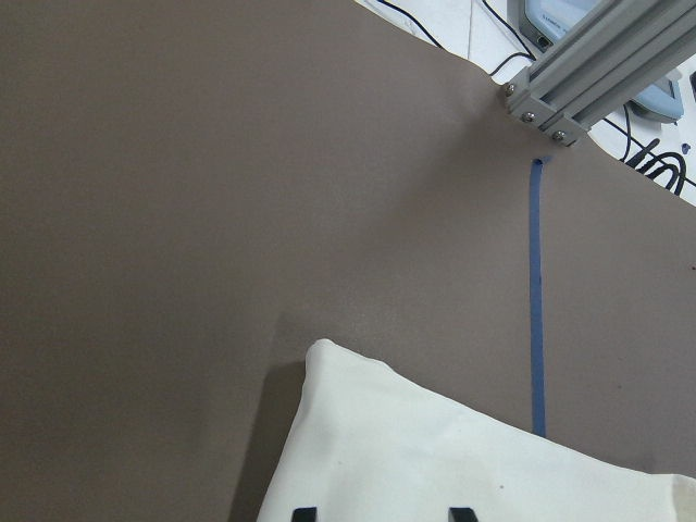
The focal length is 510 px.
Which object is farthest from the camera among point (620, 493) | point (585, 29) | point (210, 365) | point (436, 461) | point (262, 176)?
point (585, 29)

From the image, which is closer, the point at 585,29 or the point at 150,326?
the point at 150,326

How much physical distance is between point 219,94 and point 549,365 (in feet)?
0.84

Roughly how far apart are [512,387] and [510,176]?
15.7cm

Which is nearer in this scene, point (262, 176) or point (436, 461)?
point (436, 461)

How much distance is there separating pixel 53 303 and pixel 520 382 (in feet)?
0.81

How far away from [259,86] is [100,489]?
22.0 centimetres

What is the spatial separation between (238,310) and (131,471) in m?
0.08

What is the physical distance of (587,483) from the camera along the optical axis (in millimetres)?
292

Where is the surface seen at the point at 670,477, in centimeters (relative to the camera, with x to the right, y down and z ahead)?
(20.7, 13.8, 32.4)

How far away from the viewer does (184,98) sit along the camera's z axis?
26.8 cm

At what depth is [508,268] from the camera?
1.092 ft

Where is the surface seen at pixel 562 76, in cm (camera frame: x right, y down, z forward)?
(15.3, -13.3, 36.0)

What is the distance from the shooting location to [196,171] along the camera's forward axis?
0.26 meters

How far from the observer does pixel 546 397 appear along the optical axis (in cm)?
30.5

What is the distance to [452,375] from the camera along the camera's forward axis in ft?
0.91

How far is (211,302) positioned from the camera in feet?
0.76

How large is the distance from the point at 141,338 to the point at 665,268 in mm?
410

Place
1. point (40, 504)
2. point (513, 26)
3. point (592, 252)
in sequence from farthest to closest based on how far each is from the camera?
point (513, 26)
point (592, 252)
point (40, 504)

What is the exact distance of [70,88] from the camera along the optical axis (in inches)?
9.49

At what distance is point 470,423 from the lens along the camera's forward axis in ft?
0.88

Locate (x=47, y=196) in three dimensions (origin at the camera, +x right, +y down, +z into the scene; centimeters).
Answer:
(-13.0, -2.9, 21.7)

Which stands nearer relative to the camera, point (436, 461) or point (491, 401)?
point (436, 461)
